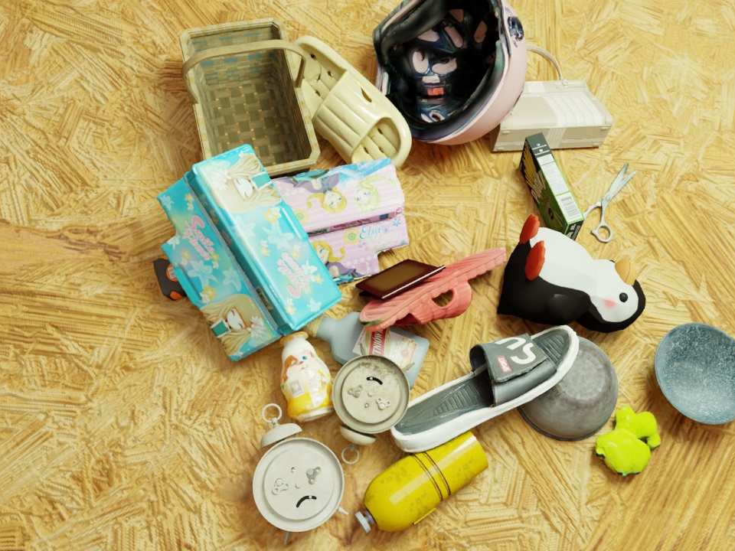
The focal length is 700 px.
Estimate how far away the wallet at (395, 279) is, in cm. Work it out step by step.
Edges: (356, 287), (444, 266)
Actual size: about 11.8 cm
Size in the image = sqrt((444 - 356)^2 + (287 - 266)^2) = 90 px
Depth = focal length * actual size / size in the image = 700 * 11.8 / 90 = 91.8 cm
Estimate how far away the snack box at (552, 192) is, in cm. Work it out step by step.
Edges: (525, 139), (574, 239)
Actual size: about 16.0 cm
Size in the image = sqrt((574 - 525)^2 + (239 - 139)^2) = 111 px
Depth = focal length * actual size / size in the image = 700 * 16.0 / 111 = 100.9 cm
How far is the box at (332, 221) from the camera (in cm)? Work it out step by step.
Edges: (279, 193), (395, 168)
Actual size: about 15.8 cm
Size in the image = sqrt((395 - 279)^2 + (193 - 168)^2) = 119 px
Depth = focal length * actual size / size in the image = 700 * 15.8 / 119 = 92.9 cm
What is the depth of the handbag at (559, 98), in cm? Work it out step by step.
Edges: (500, 122), (613, 121)
Actual size: about 17.7 cm
Size in the image = sqrt((613 - 500)^2 + (122 - 121)^2) = 113 px
Depth = focal length * actual size / size in the image = 700 * 17.7 / 113 = 109.6 cm
